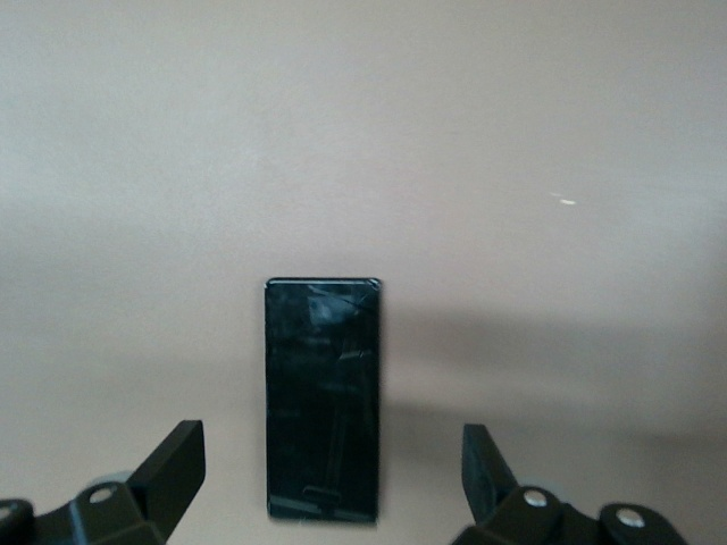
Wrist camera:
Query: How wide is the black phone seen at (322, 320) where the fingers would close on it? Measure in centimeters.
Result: 7.0
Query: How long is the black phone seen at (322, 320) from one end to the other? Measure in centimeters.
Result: 15.6
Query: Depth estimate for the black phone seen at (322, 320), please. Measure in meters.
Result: 0.271
